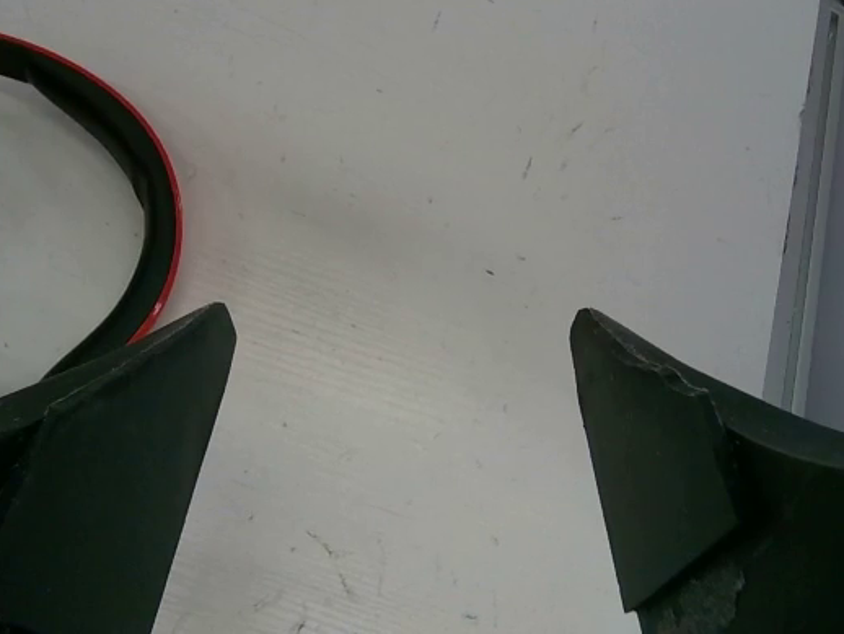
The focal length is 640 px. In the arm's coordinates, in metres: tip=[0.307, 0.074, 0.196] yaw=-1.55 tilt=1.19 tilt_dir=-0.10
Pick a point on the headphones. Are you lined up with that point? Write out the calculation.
Headphones: at (85, 96)
Where the gripper would land, going straight down: (312, 382)
Offset right in the picture: about -0.114 m
Offset up in the picture: about 0.119 m
Picture right, in the arm's axes = (cos(yaw), sin(yaw)) = (cos(-1.55), sin(-1.55)) = (0.021, -1.000)
Picture up, in the arm's axes = (-sin(yaw), cos(yaw)) = (1.000, 0.021)
Move = offset right * picture right + offset up * picture up = -0.114 * (0.021, -1.000) + 0.119 * (1.000, 0.021) = (0.117, 0.116) m
Goal = tip + move = (0.307, 0.074) + (0.117, 0.116) = (0.424, 0.190) m
Distance to move = sqrt(0.117^2 + 0.116^2) = 0.165 m
Lined up (within 0.02 m)? 0.165 >= 0.02, so no
